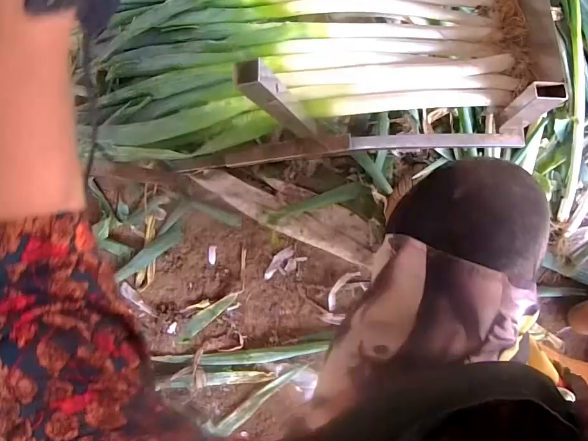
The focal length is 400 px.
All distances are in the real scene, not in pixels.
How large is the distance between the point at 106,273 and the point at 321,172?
1.951 feet

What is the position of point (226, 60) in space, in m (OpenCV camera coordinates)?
(-0.112, -0.241, 0.565)

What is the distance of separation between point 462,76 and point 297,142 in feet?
0.851

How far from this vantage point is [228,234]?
0.823 m

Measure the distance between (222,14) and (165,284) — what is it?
58.2cm

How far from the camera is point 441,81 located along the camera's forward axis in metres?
0.496

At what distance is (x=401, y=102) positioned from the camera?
1.716 ft

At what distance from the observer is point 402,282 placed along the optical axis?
1.055 feet

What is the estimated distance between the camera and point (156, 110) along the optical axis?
58.4 cm

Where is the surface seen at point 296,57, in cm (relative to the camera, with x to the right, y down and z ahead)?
(-0.5, -23.9, 55.1)

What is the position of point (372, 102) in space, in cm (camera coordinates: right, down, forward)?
(10.4, -16.6, 52.7)

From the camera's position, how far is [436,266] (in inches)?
11.59

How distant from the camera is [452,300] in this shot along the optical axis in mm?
296

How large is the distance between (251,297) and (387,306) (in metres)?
0.518

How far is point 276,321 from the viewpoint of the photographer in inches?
31.72

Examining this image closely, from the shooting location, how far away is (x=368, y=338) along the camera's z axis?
333 mm

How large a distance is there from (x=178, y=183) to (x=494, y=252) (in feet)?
2.332
